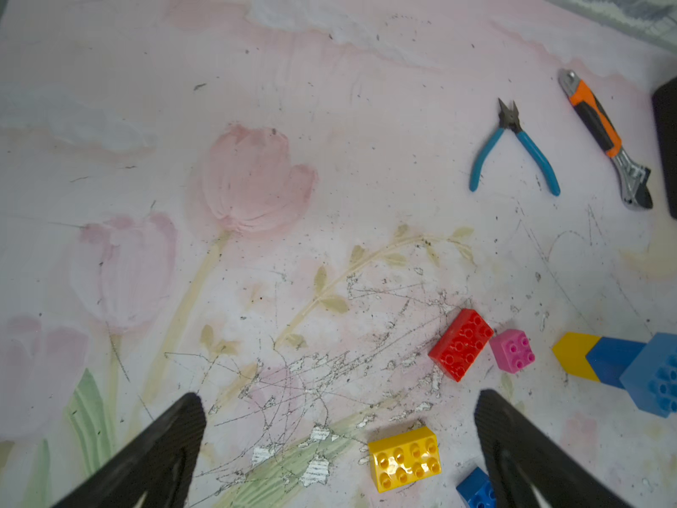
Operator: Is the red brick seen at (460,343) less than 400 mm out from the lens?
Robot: yes
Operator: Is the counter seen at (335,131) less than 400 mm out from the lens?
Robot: yes
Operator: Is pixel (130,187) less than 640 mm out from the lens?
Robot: yes
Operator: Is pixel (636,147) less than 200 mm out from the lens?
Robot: no
